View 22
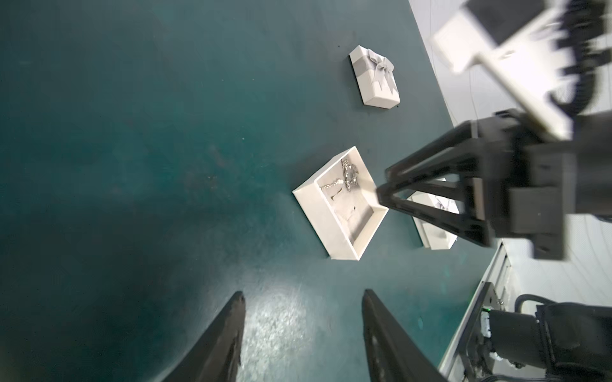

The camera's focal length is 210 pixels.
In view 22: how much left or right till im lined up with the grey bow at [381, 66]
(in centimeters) 11.5 centimetres right
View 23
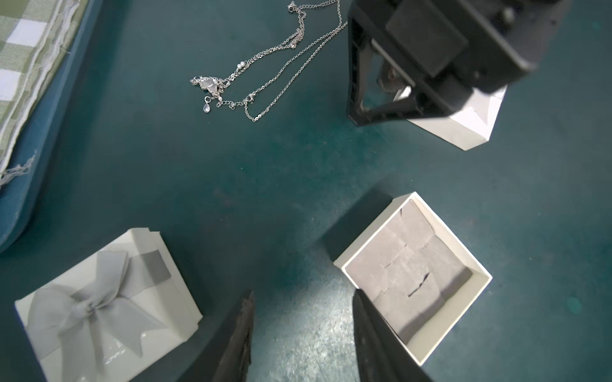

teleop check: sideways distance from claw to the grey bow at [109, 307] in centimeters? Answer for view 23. 11.1 centimetres left
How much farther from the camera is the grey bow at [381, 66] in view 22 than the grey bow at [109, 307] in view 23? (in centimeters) 18.9 centimetres
